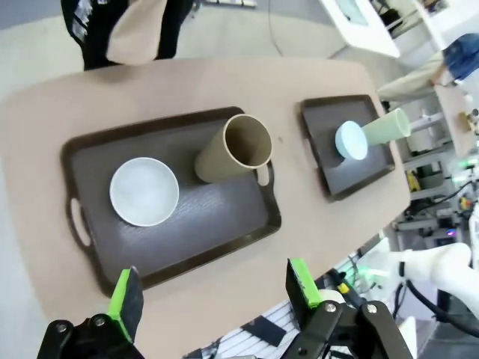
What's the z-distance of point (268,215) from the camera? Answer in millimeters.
592 mm

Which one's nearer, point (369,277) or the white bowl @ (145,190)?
the white bowl @ (145,190)

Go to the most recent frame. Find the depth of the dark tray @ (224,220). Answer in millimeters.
541 mm

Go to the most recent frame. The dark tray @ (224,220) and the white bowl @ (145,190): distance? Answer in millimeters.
169 mm

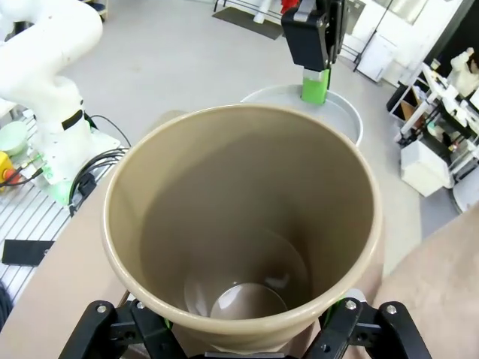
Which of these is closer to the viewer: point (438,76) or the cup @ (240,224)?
the cup @ (240,224)

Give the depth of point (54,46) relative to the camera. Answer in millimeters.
348 mm

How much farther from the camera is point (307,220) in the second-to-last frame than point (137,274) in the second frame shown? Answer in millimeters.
561 mm

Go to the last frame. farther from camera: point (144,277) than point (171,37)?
nope

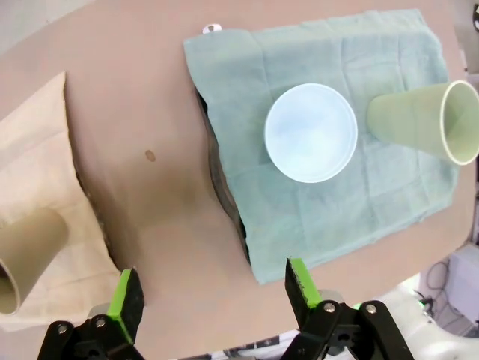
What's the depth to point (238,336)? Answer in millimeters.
423 mm

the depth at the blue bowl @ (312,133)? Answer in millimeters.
299 mm

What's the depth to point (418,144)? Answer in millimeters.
255 mm

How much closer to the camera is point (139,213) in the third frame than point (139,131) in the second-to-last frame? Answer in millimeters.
1342 mm

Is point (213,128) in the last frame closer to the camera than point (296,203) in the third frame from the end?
yep

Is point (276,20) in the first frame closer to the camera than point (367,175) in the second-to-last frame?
nope

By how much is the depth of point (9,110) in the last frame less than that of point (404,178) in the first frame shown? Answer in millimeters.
623 mm

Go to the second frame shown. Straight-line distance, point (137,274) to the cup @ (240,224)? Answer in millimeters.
73 mm

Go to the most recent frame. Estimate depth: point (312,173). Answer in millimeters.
308 mm

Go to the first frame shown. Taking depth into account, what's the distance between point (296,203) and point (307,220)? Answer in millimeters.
52 mm

